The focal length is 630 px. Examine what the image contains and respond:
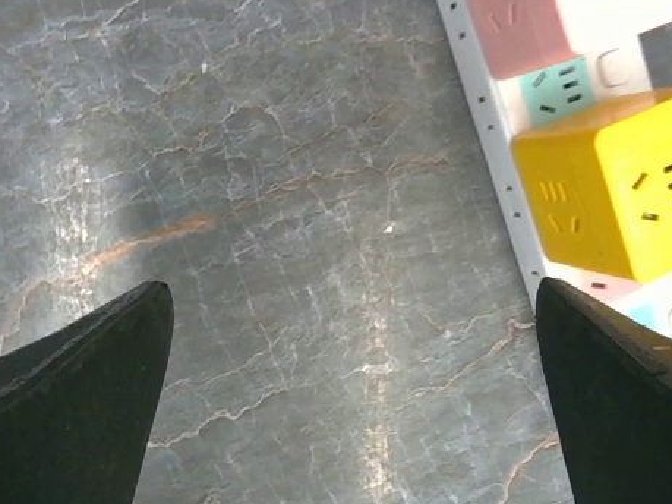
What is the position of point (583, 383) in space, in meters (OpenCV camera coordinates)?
(0.047, 0.025, 0.119)

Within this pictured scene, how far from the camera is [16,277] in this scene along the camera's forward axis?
0.256 metres

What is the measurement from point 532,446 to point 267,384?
14.1 cm

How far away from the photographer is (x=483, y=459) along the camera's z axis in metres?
0.317

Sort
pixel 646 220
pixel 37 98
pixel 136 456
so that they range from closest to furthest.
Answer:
pixel 136 456 < pixel 646 220 < pixel 37 98

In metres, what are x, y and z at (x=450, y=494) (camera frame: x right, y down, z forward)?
(0.056, 0.119, 0.315)

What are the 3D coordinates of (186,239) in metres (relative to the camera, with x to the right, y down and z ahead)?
(-0.062, -0.006, 0.269)

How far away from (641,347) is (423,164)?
19.7cm

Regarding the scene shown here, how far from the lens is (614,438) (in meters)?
0.105

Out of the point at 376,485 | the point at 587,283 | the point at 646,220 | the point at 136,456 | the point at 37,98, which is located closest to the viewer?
the point at 136,456

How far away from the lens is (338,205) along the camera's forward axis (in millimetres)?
283

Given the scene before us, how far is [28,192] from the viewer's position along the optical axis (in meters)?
0.253

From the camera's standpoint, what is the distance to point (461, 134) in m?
0.292

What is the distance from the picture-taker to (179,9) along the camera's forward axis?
25.6cm

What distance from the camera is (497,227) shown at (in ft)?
0.993

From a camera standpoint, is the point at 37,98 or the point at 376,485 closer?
the point at 37,98

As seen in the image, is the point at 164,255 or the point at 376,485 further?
the point at 376,485

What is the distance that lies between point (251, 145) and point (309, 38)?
0.053m

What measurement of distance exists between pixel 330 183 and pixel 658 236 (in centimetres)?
13.4

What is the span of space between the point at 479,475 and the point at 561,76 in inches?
7.68

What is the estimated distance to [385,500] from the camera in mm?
307

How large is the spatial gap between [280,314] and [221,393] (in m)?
0.042

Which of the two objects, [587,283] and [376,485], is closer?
[587,283]
